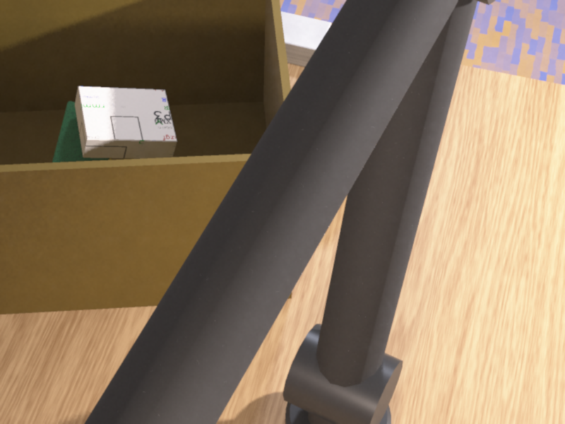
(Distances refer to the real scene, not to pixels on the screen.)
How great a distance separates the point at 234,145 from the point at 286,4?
4.669 feet

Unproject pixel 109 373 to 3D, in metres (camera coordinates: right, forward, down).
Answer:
(-0.172, 1.054, 0.161)

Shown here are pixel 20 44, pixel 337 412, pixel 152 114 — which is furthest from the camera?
pixel 20 44

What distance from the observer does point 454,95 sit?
1319mm

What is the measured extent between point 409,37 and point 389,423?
0.491m

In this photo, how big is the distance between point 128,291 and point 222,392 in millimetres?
561

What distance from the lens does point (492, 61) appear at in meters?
2.493

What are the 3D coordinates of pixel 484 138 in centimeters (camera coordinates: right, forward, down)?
(24.4, 127.3, -8.9)

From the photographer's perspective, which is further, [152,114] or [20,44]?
[20,44]

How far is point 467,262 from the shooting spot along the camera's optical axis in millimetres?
1154

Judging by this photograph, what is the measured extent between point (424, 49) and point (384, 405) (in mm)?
425

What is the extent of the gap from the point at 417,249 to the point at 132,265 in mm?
319

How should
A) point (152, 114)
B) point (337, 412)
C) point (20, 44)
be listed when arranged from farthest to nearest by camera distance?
point (20, 44), point (152, 114), point (337, 412)

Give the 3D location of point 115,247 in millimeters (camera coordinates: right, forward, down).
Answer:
(-162, 1025, 35)

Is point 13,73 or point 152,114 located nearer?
point 152,114

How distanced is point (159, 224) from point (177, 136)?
0.899 feet

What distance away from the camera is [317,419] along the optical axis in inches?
37.87

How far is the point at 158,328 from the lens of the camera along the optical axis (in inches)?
21.17

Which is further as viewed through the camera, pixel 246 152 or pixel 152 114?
pixel 246 152

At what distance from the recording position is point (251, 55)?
1238mm

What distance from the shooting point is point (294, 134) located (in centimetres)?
57.3

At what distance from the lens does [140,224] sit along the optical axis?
1.000m

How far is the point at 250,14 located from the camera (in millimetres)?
1190
